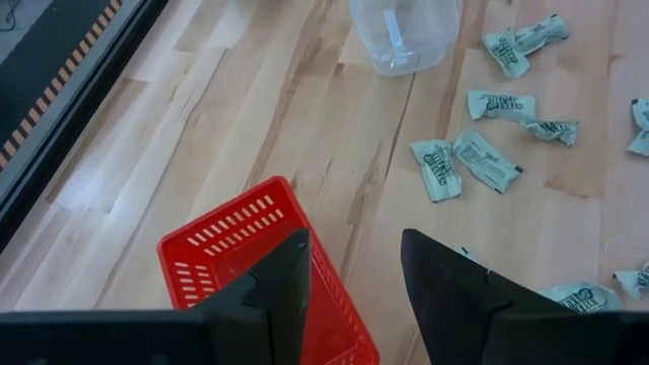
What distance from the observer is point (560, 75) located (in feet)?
1.041

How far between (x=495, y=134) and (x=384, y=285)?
0.173 m

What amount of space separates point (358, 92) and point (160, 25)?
29.7 cm

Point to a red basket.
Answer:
(238, 269)

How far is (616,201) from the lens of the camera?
0.265 meters

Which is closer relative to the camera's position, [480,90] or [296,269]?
[296,269]

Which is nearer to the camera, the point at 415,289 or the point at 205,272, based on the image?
the point at 415,289

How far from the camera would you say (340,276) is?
278 mm

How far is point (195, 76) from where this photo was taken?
0.393 metres

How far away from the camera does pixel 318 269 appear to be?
0.916ft

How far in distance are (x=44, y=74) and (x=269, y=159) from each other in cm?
213.5

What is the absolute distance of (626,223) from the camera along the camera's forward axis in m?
0.258

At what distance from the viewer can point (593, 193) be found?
0.887 ft

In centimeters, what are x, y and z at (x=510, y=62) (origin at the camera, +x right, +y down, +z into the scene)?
(18.4, -12.4, 32.7)

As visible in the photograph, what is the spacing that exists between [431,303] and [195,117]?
1.157 feet

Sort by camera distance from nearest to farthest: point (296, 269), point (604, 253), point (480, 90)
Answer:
point (296, 269) → point (604, 253) → point (480, 90)

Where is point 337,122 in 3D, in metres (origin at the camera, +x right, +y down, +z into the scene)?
(0.010, -0.065, 0.337)

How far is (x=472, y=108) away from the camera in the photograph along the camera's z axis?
315 millimetres
